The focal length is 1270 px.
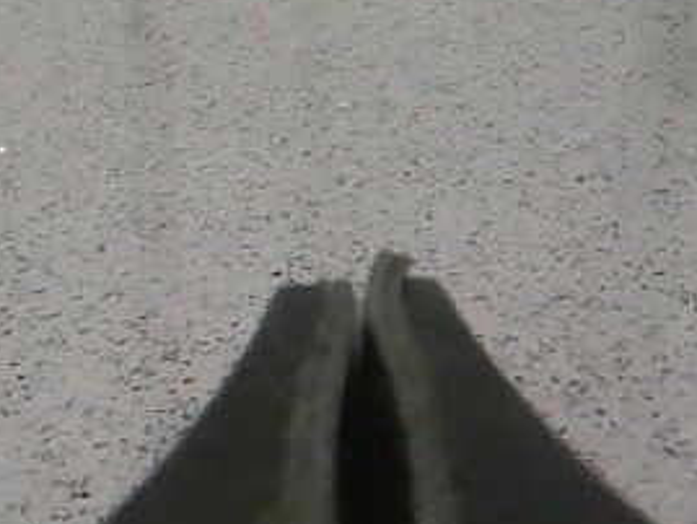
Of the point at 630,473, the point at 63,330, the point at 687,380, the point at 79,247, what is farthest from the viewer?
the point at 79,247

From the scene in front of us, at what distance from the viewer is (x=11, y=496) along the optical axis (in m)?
0.248

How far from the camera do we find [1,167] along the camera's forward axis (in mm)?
371

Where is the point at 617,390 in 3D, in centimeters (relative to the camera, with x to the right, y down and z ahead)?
(5.4, 2.5, 26.3)

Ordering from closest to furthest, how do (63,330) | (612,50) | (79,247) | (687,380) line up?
(687,380)
(63,330)
(79,247)
(612,50)

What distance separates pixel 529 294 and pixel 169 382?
0.083 meters

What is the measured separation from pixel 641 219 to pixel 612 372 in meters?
0.066

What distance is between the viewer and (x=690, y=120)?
368 millimetres

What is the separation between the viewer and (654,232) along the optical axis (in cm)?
31.5

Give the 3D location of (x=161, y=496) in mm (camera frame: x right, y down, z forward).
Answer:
(-12, 14, 83)

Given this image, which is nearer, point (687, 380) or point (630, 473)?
point (630, 473)

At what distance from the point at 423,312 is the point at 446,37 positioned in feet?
1.111

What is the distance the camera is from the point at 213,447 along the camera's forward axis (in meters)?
0.090

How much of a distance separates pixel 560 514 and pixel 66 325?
230mm

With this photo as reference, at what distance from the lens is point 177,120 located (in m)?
0.392

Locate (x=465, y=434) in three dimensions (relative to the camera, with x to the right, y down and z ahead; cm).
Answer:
(0.8, 1.2, 9.0)

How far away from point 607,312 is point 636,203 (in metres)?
0.052

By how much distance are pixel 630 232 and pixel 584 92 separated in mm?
88

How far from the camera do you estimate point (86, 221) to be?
13.37 inches

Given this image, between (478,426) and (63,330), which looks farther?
(63,330)

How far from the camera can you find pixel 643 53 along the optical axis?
1.362 feet

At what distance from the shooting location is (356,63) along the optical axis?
1.394 feet

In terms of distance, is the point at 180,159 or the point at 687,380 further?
the point at 180,159
